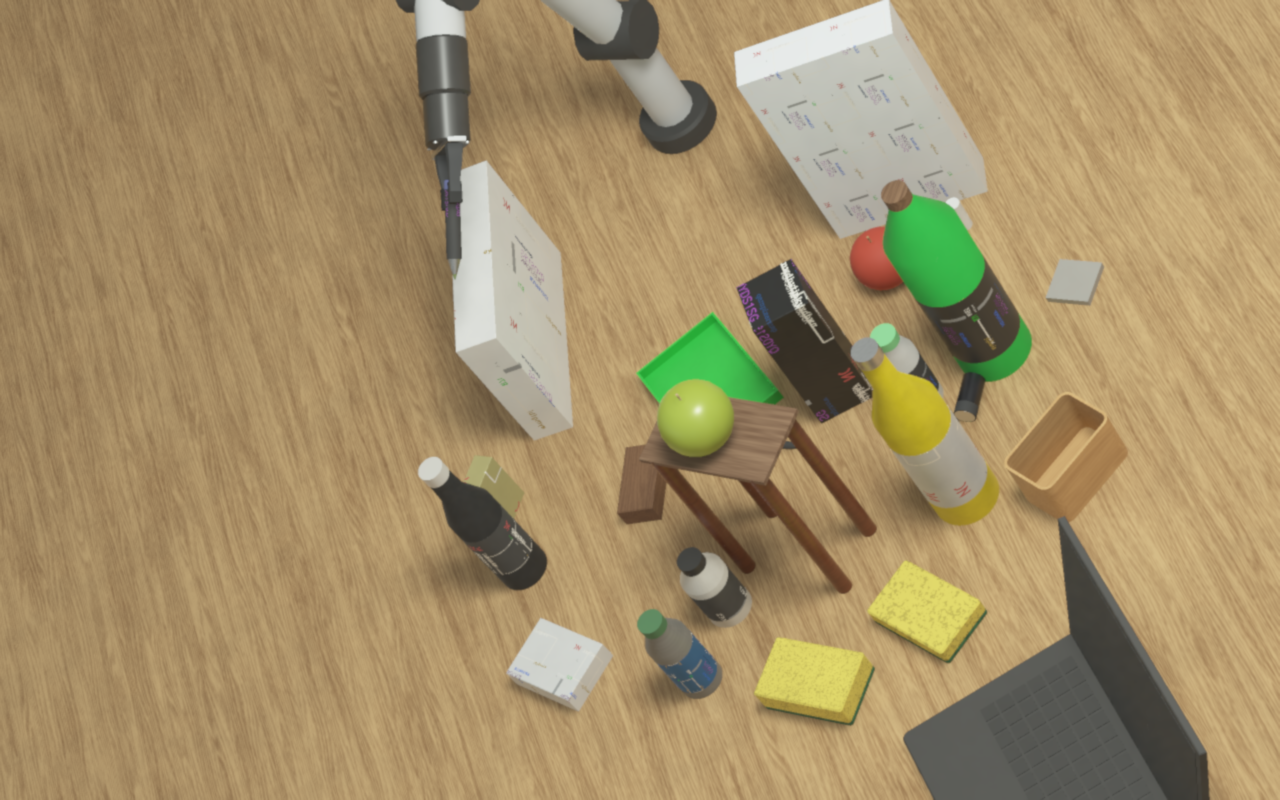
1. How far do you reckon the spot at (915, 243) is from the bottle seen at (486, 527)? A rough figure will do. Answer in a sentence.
The distance is about 0.6 m.
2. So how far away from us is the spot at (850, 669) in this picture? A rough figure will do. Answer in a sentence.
Its depth is about 3.3 m.
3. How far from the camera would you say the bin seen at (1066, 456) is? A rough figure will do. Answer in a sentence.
It's 3.3 m away.
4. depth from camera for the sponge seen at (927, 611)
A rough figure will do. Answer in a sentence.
The camera is 3.3 m from the sponge seen at (927, 611).
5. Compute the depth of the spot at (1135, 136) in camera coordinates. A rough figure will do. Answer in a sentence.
I'd estimate 3.5 m.
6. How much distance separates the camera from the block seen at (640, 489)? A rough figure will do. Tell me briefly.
Estimated at 3.5 m.
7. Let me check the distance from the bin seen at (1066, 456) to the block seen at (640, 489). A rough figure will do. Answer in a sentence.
I'd say 0.5 m.
